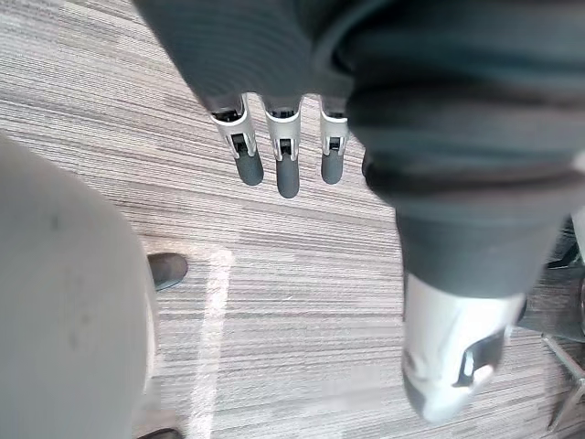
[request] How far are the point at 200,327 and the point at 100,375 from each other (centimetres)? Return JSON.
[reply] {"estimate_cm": 32.9}
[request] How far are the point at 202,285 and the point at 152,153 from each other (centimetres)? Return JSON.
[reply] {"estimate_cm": 24.5}
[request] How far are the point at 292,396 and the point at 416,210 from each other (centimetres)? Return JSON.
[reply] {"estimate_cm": 60.6}
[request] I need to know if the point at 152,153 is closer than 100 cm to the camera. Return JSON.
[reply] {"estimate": true}
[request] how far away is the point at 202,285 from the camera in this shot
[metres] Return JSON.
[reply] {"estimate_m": 0.495}
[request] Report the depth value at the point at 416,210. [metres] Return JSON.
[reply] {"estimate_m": 0.058}
